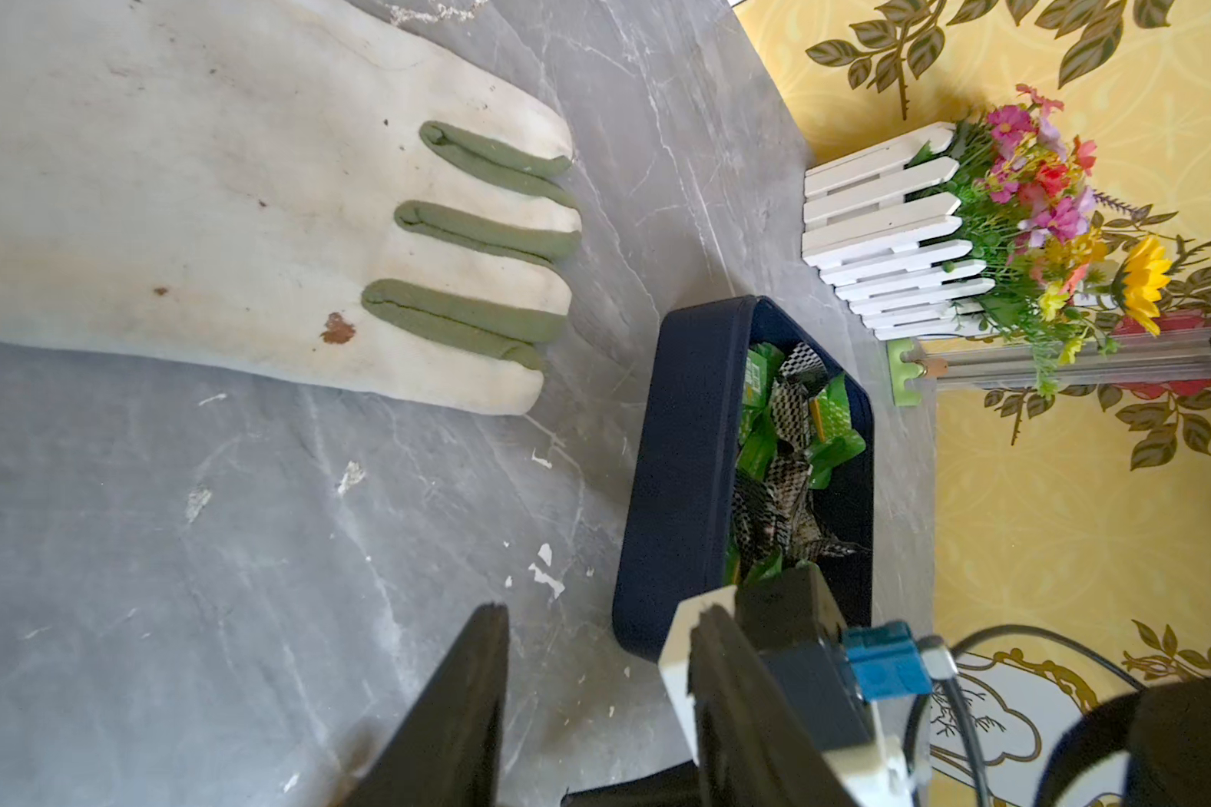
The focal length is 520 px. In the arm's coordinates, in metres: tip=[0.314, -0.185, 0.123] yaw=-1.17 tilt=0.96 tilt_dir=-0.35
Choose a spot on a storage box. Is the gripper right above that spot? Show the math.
Storage box: pixel (679, 453)
Spot straight below the gripper: (354, 541)
Offset right in the image ≈ 0.152 m
Offset up in the image ≈ 0.027 m
Image right, in the arm's axes = (cos(yaw), sin(yaw)) = (cos(-1.17), sin(-1.17)) = (0.390, -0.921)
Image up, in the arm's axes = (-sin(yaw), cos(yaw)) = (0.921, 0.390)
Move = offset right × image right + offset up × image up = 0.152 × (0.390, -0.921) + 0.027 × (0.921, 0.390) = (0.084, -0.129) m
Goal = tip + move = (0.314, -0.185) + (0.084, -0.129) = (0.398, -0.314) m
Length of the move = √(0.084² + (-0.129)²) = 0.154 m
Lined up (within 0.02 m)? 0.154 ≥ 0.02, so no
